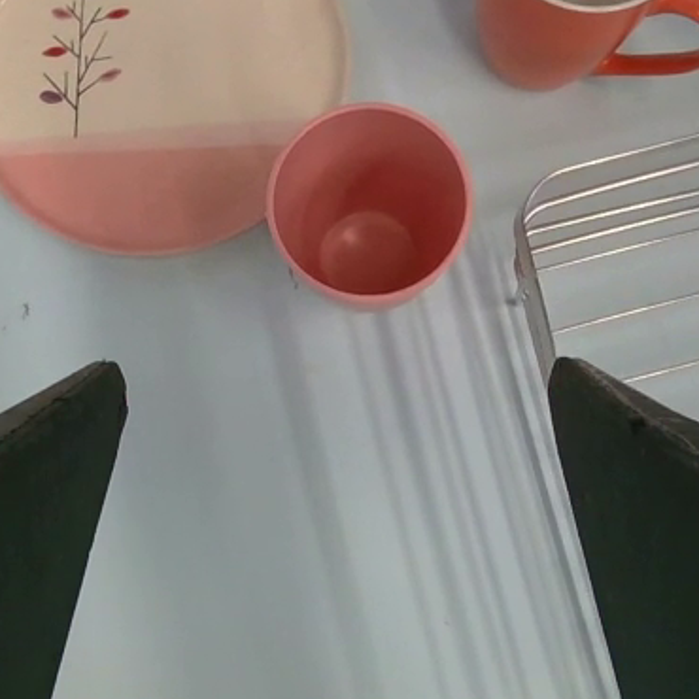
Operator: To look directly at the plate at pixel x=157, y=40, should a person facing the camera head-on turn left or right?
A. left
B. right
Robot: B
Operator: Dragging the plate at pixel x=157, y=40 to the left in the image: away from the centre or toward the centre?
A. away from the centre
B. toward the centre
Robot: A
